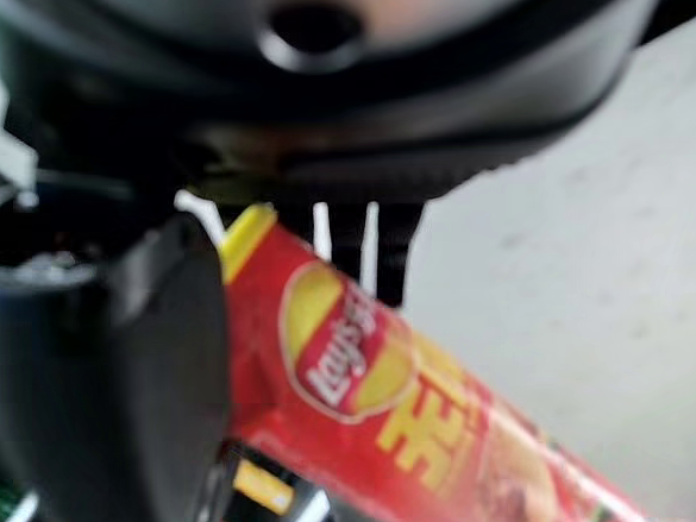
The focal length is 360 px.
Along the viewing direction, how far away is the point at (156, 4)?
Options: 3.0 centimetres | 4.5 centimetres
4.5 centimetres
What's the depth of the point at (433, 398) in this frame?
Options: 9.7 centimetres | 15.0 centimetres | 23.1 centimetres
9.7 centimetres
From the camera, how far is the point at (361, 169)?
Options: 6.5 centimetres | 9.3 centimetres
6.5 centimetres
Which one is deeper in the image, the point at (362, 182) or the point at (503, 2)?
Options: the point at (362, 182) | the point at (503, 2)
the point at (362, 182)
Estimate how far from the lens the point at (270, 218) is.
Options: 5.3 centimetres | 14.3 centimetres | 3.2 centimetres | 8.7 centimetres
8.7 centimetres
Distance of the point at (362, 182) relative to the point at (433, 398)?
Options: 20.2 centimetres | 6.3 centimetres | 11.3 centimetres | 36.4 centimetres
6.3 centimetres
How far does the camera sit from the point at (162, 293)?
Options: 3.0 centimetres | 5.9 centimetres | 1.5 centimetres | 11.7 centimetres
5.9 centimetres
